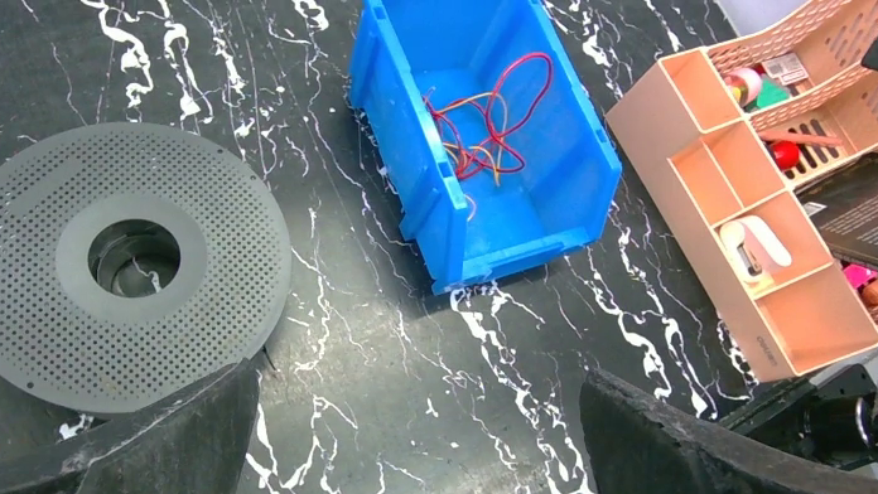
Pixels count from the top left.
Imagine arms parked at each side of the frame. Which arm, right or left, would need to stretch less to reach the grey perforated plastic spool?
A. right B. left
B
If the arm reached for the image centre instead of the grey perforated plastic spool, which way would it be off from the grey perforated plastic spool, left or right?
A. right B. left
A
